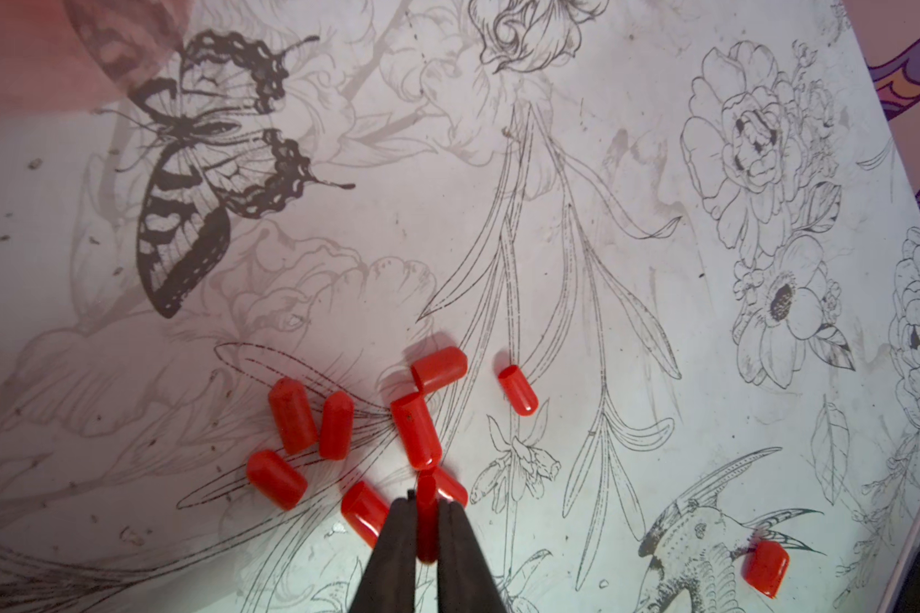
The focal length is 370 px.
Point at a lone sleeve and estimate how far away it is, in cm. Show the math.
Location: (765, 568)
Edge pixels: (756, 589), (776, 542)
Span in the image = √((776 - 756)² + (589 - 542)²) = 51 px
Real span ≈ 2.4 cm
Distance from the camera = focal length × real span / span in the image = 370 × 2.4 / 51 = 17.4 cm
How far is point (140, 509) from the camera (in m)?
0.10
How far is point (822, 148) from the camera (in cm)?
21.8
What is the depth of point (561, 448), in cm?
14.9
